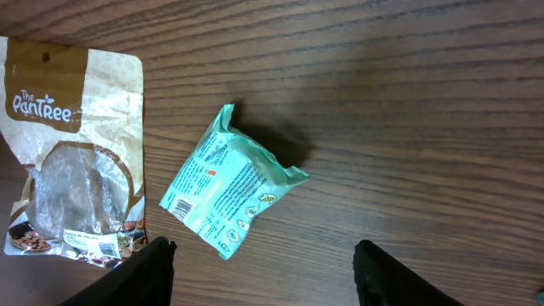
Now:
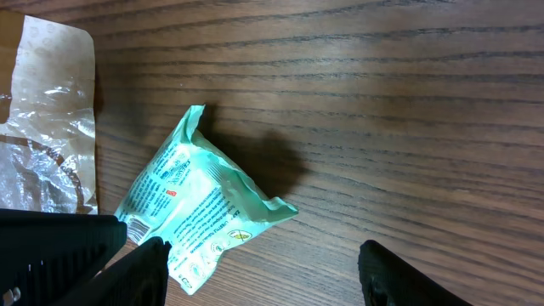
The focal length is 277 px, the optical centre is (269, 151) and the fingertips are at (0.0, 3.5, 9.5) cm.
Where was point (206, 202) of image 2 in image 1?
[240, 176]
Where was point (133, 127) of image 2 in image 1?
[174, 127]
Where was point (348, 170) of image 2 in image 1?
[344, 143]
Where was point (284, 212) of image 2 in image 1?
[299, 177]
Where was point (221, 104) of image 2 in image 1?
[245, 103]
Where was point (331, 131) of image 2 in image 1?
[328, 115]
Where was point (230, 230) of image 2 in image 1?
[260, 194]
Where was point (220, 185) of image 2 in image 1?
[251, 160]
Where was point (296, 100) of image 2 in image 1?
[300, 94]
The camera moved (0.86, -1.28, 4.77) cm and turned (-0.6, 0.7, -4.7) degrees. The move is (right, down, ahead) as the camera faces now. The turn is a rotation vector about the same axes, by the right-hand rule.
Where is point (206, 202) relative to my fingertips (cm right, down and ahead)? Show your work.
Same point in image 1: (240, 176)
Lens distortion: small
Without the rotation = (240, 176) rotated by (0.6, -0.7, 4.7) degrees = (235, 171)
Parallax in y = 171 − 202 = -31 px
Pixels from centre = 171 − 151 = 20 px
Depth = (focal length × move down − pixels from centre × move ahead) ÷ parallax = (277 × (-1.28) − 20 × 4.77) ÷ (-31) = (-354.56 − 95.4) ÷ (-31) = -449.96 ÷ (-31) = 14.5 cm
Right of the camera = (x − centre x) × depth ÷ focal length = (206 − 269) × 14.5 ÷ 277 = -3.3 cm
Down from the camera = (y − centre y) × depth ÷ focal length = (202 − 151) × 14.5 ÷ 277 = 2.7 cm
From the fingertips = (right, down, depth) − fingertips = (-3.3, 2.7, 14.5) − (0.0, 3.5, 9.5) = (-3.3, -0.8, 5.0) cm
Between the fingers? no
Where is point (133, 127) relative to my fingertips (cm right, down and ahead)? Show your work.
Same point in image 1: (174, 127)
Lens distortion: small
Without the rotation = (174, 127) rotated by (0.6, -0.7, 4.7) degrees = (173, 116)
Parallax in x = 173 − 133 = 40 px
Pixels from centre = 173 − 269 = -96 px
Depth = (focal length × move right − pixels from centre × move ahead) ÷ parallax = (277 × 0.86 − (-96) × 4.77) ÷ 40 = (238.22 − (-457.92)) ÷ 40 = 696.14 ÷ 40 = 17.4 cm
Right of the camera = (x − centre x) × depth ÷ focal length = (133 − 269) × 17.4 ÷ 277 = -8.5 cm
Down from the camera = (y − centre y) × depth ÷ focal length = (127 − 151) × 17.4 ÷ 277 = -1.5 cm
From the fingertips = (right, down, depth) − fingertips = (-8.5, -1.5, 17.4) − (0.0, 3.5, 9.5) = (-8.5, -5.0, 7.9) cm
Between the fingers? no
